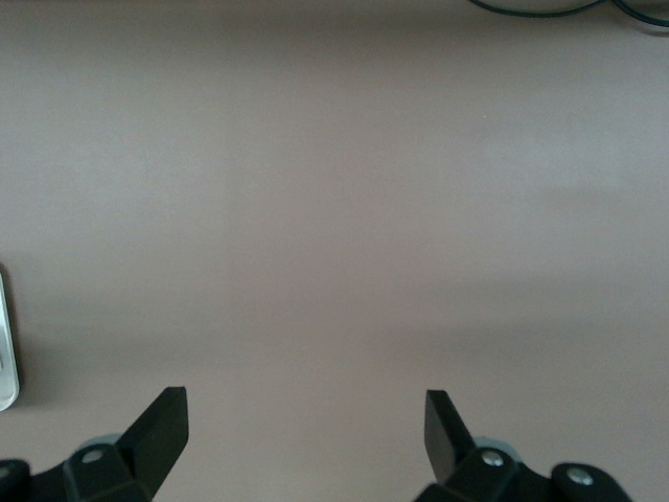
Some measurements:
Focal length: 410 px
Along the camera's viewing axis, the surface at (189, 167) is 544 millimeters out.
From where the picture was taken, the surface at (356, 120) is about 545 millimeters away.
The surface at (308, 336) sits 572 millimeters from the camera.
The surface at (99, 81) is at a depth of 529 millimeters.
